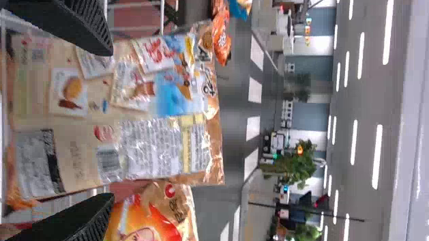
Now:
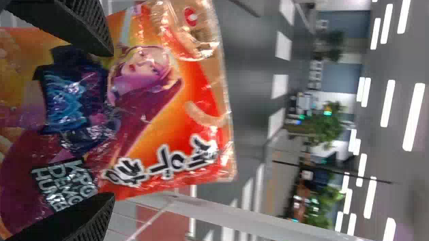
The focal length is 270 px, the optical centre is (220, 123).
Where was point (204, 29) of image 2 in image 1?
[179, 198]
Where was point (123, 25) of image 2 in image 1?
[121, 217]
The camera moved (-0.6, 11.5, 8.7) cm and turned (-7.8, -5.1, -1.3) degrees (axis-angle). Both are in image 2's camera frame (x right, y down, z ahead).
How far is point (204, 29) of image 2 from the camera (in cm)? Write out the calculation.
Match in image 1: (179, 198)
Lens distortion: small
Without the rotation = (179, 198) rotated by (7.8, 5.1, 1.3) degrees = (203, 158)
Parallax in y = 158 - 29 = 129 px
Pixels from centre = 158 - 123 = 35 px
Depth = (focal length · move down - pixels from centre · move ahead) / parallax = (270 · 11.5 - 35 · 8.7) / 129 = (3105 - 304.5) / 129 = 2800.5 / 129 = 21.7 cm
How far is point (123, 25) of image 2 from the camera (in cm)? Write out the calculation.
Match in image 1: (121, 217)
Lens distortion: small
Without the rotation = (121, 217) rotated by (7.8, 5.1, 1.3) degrees = (149, 174)
Parallax in y = 174 - 25 = 149 px
Pixels from centre = 174 - 123 = 51 px
Depth = (focal length · move down - pixels from centre · move ahead) / parallax = (270 · 11.5 - 51 · 8.7) / 149 = (3105 - 443.7) / 149 = 2661.3 / 149 = 17.9 cm
